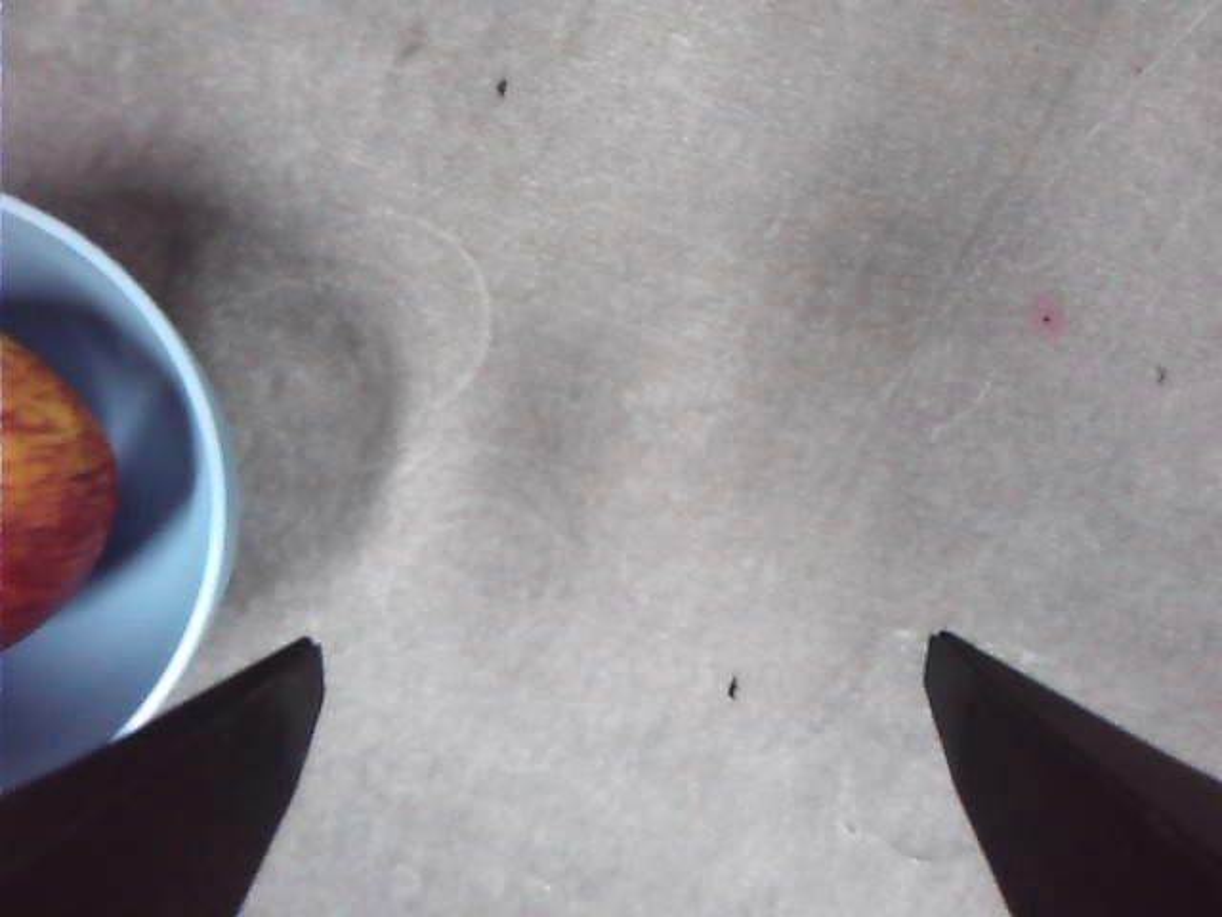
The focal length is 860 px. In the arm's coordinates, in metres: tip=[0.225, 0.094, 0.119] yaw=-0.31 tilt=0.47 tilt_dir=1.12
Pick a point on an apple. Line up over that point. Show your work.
Apple: pixel (48, 488)
Where the gripper would land: (600, 605)
Error right in the image ~ -0.106 m
Error up in the image ~ 0.025 m
Image right, in the arm's axes = (cos(yaw), sin(yaw)) = (cos(-0.31), sin(-0.31)) = (0.952, -0.305)
Image up, in the arm's axes = (-sin(yaw), cos(yaw)) = (0.305, 0.952)
Move = error right * image right + error up * image up = -0.106 * (0.952, -0.305) + 0.025 * (0.305, 0.952) = (-0.093, 0.056) m
Target = tip + move = (0.225, 0.094) + (-0.093, 0.056) = (0.132, 0.150) m
Length of the move = sqrt((-0.093)**2 + 0.056**2) = 0.109 m
Lined up before moving (within 0.02 m)? 0.109 >= 0.02, so no
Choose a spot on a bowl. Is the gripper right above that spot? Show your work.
Bowl: pixel (182, 554)
Where the gripper would land: (600, 605)
Error right in the image ~ -0.095 m
Error up in the image ~ 0.013 m
Image right, in the arm's axes = (cos(yaw), sin(yaw)) = (cos(-0.31), sin(-0.31)) = (0.952, -0.305)
Image up, in the arm's axes = (-sin(yaw), cos(yaw)) = (0.305, 0.952)
Move = error right * image right + error up * image up = -0.095 * (0.952, -0.305) + 0.013 * (0.305, 0.952) = (-0.086, 0.041) m
Target = tip + move = (0.225, 0.094) + (-0.086, 0.041) = (0.139, 0.135) m
Length of the move = sqrt((-0.086)**2 + 0.041**2) = 0.095 m
Lined up (within 0.02 m)? 0.095 >= 0.02, so no
